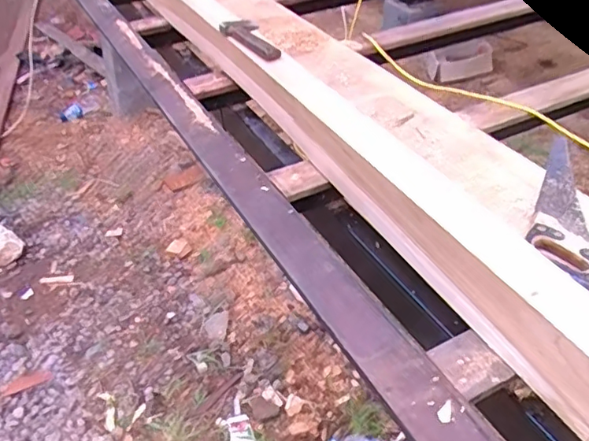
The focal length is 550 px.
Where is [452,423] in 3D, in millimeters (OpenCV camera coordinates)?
(198, 254, 695)

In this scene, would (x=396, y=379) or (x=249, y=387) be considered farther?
(x=249, y=387)

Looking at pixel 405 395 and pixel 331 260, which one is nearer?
pixel 405 395

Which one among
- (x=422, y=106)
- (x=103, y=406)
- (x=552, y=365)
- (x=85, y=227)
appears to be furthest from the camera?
(x=85, y=227)

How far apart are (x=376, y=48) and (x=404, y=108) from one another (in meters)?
0.405

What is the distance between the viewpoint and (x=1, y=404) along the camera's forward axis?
5.193 feet

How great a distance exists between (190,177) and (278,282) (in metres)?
0.850

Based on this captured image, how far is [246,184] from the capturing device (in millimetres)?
1127

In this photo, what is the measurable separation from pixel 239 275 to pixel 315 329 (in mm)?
410

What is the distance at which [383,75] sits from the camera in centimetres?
151.4

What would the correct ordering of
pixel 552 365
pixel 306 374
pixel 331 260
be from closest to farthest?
pixel 552 365 → pixel 331 260 → pixel 306 374

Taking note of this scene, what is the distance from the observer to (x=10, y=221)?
2346 millimetres

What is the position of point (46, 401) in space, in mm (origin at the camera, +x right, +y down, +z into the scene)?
(-708, 516, 1585)

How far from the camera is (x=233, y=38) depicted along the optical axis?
1.406 m

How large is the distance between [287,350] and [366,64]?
0.912 m

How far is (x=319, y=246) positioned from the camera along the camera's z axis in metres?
0.955

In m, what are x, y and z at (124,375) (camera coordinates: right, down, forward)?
(-0.509, 0.464, 1.663)

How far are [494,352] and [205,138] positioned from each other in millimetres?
802

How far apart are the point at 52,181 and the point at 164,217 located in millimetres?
620

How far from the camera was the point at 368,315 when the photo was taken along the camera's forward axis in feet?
2.717

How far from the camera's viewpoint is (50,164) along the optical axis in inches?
107.43

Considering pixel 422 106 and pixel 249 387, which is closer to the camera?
pixel 422 106

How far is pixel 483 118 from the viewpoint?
130.2 centimetres
